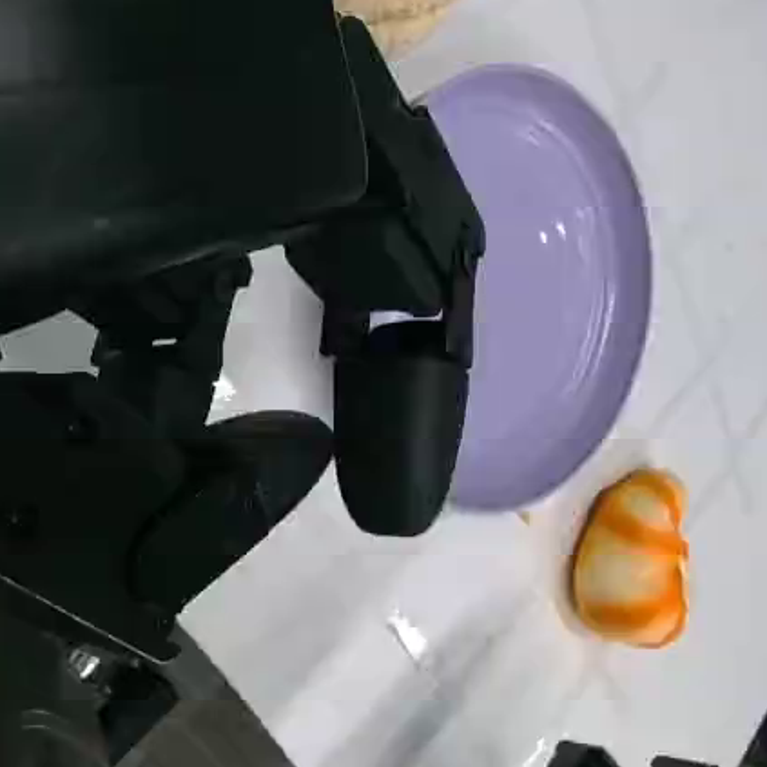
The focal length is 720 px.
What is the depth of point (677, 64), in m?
0.401
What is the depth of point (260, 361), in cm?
27.2
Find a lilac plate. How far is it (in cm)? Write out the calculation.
Location: (564, 272)
Edges: (529, 67), (558, 485)
Size in the image = sqrt((558 - 529)^2 + (485 - 67)^2) = 419 px
Physical size: about 19.1 cm
Distance from the camera = focal length * physical size / size in the image = 720 * 19.1 / 419 = 32.8 cm
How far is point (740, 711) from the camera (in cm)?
55.3
